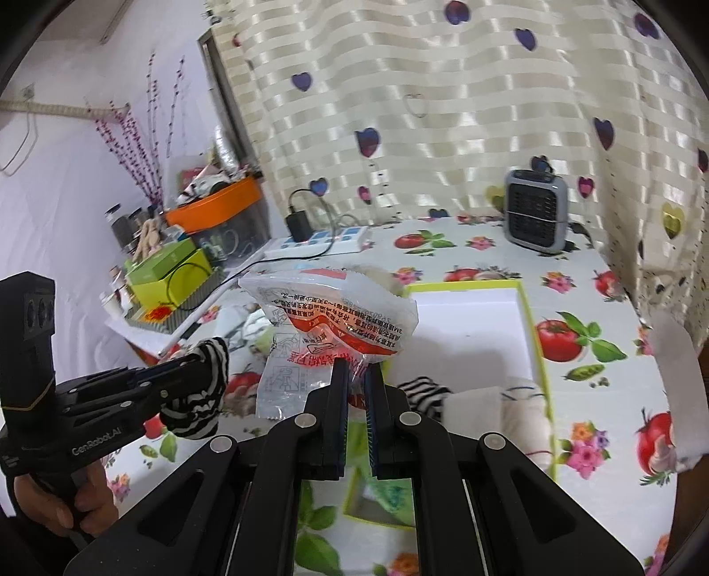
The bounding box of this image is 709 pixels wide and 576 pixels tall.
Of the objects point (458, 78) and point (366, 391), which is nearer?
point (366, 391)

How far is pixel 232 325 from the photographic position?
1.269 ft

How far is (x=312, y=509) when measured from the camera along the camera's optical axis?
18.1 cm

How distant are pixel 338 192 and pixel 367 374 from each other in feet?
1.949

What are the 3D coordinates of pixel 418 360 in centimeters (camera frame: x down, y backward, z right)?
(6.8, -28.5, 7.1)

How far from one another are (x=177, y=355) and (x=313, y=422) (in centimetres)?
48.4

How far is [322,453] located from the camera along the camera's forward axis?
6.7 centimetres

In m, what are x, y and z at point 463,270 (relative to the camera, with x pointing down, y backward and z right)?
(-0.042, -0.401, 0.173)

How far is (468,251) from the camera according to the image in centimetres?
44.6

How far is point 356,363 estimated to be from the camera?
11.9 cm

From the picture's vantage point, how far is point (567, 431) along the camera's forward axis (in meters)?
0.163

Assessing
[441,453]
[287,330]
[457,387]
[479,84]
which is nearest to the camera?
[441,453]

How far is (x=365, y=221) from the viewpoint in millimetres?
662

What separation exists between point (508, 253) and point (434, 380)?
28.6cm

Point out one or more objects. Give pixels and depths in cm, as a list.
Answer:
- printed packet (337, 319): 11.4 cm
- striped sock (208, 390): 15.4 cm
- box (534, 337): 22.3 cm

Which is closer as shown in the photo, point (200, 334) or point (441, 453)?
point (441, 453)

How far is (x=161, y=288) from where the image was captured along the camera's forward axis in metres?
0.539

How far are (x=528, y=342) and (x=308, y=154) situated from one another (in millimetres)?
582
